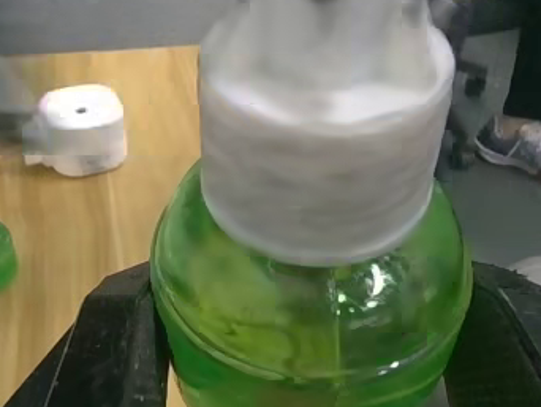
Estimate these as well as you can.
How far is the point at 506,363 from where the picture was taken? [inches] 2.7
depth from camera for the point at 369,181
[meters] 0.058
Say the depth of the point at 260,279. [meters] 0.066
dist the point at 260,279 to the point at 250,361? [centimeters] 1.0
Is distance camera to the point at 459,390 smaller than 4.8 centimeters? No.
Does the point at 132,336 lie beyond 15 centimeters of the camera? No.
